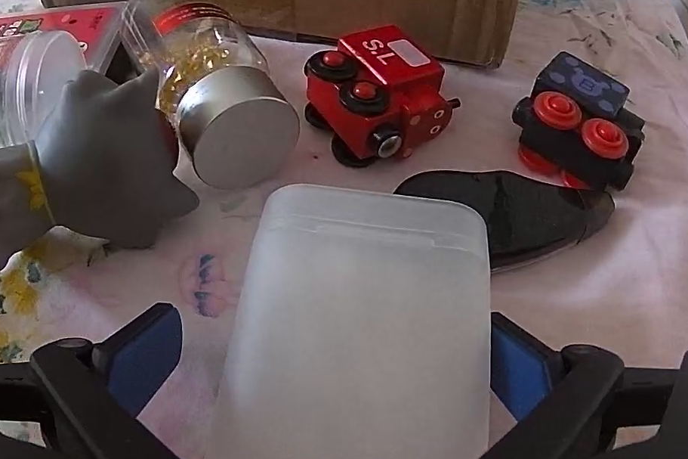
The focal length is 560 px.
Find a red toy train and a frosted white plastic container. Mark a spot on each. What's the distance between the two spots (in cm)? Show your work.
Red toy train: at (375, 88), depth ~ 19.8 cm
Frosted white plastic container: at (358, 358), depth ~ 12.1 cm
Offset in the image plane ~ 7.4 cm
Depth offset = 19.8 - 12.1 = 7.7 cm
Total distance = sqrt(offset in the image plane**2 + depth offset**2) = sqrt(7.4**2 + 7.7**2) = 10.7 cm
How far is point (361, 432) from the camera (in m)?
0.110
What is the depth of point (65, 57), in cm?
18.8
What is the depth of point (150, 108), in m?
0.169
